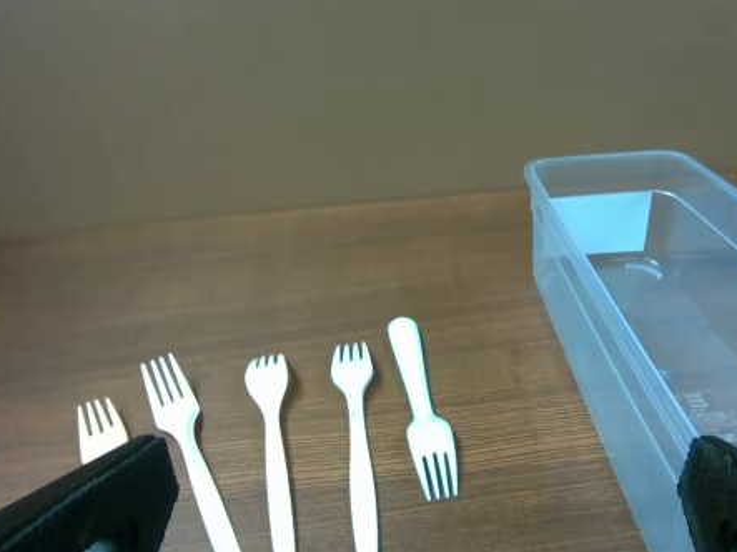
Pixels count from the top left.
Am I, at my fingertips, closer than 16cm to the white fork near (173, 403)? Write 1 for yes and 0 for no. 0
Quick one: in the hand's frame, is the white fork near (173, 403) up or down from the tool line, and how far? down: 16.3cm
